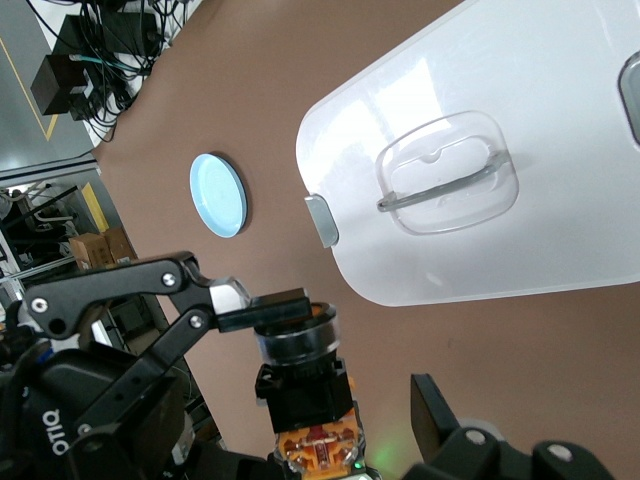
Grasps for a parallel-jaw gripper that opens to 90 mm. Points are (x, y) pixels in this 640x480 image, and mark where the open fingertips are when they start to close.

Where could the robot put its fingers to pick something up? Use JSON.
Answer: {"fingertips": [[465, 160], [480, 193]]}

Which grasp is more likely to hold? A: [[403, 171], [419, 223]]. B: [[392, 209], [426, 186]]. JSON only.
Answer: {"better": "A", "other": "finger_hits_object"}

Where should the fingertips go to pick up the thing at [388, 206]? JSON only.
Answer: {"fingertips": [[405, 182], [414, 214]]}

